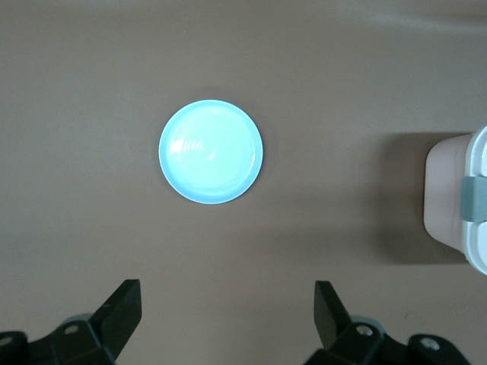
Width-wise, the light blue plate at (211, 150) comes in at 18.4 centimetres.
